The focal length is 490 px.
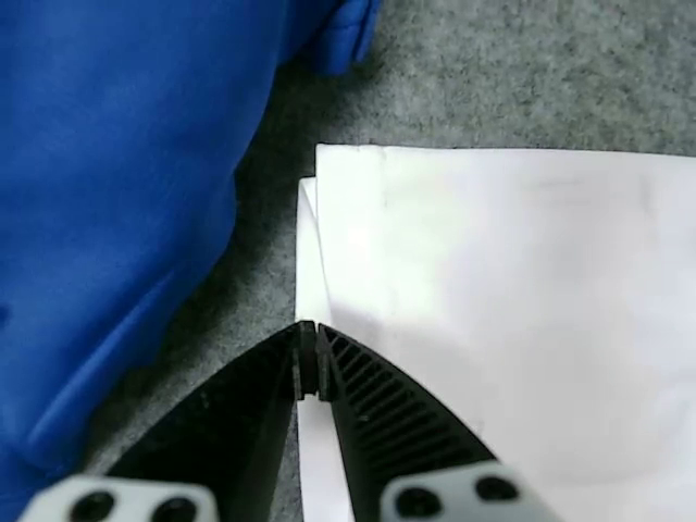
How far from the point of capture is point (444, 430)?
8.7cm

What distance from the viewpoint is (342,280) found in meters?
0.136

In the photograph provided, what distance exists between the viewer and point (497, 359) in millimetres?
136

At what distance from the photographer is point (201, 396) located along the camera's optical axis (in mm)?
97

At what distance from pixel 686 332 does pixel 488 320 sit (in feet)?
0.184

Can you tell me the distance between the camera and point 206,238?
0.108 meters

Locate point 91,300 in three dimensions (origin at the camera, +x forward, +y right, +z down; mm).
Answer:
(99, -49, 9)

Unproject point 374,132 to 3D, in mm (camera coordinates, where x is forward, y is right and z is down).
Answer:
(142, 11, -35)

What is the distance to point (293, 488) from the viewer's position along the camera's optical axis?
139 mm

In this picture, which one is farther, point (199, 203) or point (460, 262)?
point (460, 262)

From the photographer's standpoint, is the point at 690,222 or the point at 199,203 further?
the point at 690,222

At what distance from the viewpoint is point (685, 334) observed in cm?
13.8

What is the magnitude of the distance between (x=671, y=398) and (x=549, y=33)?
11.0 cm

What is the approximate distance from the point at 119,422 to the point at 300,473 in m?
0.052

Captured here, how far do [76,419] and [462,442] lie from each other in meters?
0.081

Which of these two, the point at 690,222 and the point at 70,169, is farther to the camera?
the point at 690,222

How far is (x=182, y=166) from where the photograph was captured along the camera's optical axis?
3.75 inches

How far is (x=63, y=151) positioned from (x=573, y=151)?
12.9 centimetres

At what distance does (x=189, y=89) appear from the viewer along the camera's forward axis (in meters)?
0.091

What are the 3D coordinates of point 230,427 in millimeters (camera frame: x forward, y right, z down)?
(89, -19, 31)
